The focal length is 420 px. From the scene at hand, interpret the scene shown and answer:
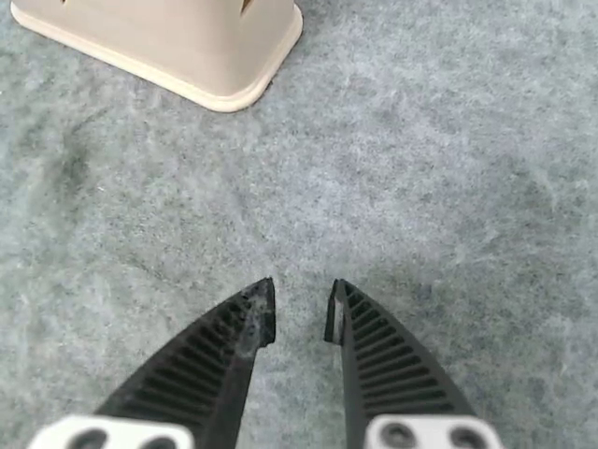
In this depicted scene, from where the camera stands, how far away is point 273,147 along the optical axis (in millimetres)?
187

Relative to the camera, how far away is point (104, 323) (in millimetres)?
160

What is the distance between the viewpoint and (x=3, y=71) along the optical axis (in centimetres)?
20.2

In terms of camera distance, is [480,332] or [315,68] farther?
[315,68]

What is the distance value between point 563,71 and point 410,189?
0.320ft

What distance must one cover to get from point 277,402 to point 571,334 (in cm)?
11.1

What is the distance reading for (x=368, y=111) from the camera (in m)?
0.193

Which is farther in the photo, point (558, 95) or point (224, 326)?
point (558, 95)

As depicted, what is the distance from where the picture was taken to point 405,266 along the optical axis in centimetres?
16.7

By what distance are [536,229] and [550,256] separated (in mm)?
12

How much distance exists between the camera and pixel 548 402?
0.489ft

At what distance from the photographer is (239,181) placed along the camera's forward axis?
181 millimetres

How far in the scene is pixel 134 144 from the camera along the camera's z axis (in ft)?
0.614

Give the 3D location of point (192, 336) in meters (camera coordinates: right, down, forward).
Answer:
(-0.027, 0.026, 0.098)

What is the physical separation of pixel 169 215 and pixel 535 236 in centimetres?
15.0

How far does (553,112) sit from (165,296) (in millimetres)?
186

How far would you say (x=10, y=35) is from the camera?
0.689ft

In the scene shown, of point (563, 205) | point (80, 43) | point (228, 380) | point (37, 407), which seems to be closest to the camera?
point (228, 380)

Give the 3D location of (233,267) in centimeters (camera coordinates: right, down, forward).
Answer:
(-3.0, 1.7, 16.8)

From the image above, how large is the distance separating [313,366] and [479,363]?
60 millimetres

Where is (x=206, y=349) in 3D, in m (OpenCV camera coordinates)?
(-0.023, 0.028, 0.096)

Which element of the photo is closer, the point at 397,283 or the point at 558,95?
the point at 397,283

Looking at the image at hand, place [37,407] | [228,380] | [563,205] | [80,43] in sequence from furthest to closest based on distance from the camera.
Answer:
[80,43] → [563,205] → [37,407] → [228,380]
